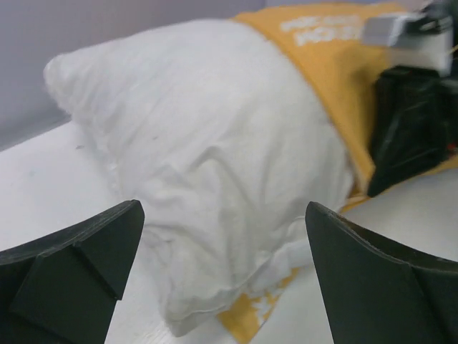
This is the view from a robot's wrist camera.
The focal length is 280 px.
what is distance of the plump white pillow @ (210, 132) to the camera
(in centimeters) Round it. 24 centimeters.
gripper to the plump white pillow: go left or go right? Left.
